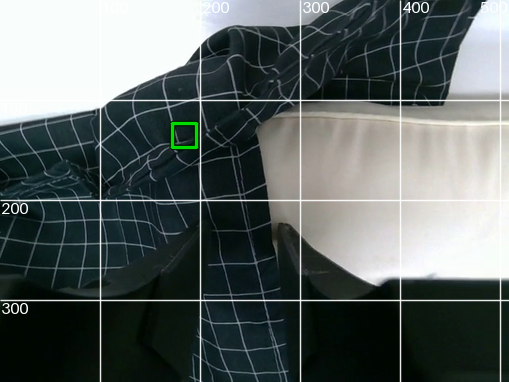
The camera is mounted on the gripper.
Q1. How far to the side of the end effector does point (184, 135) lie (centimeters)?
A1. Left by 2.9 cm

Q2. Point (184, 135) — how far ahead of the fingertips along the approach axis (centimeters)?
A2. 3.7 cm

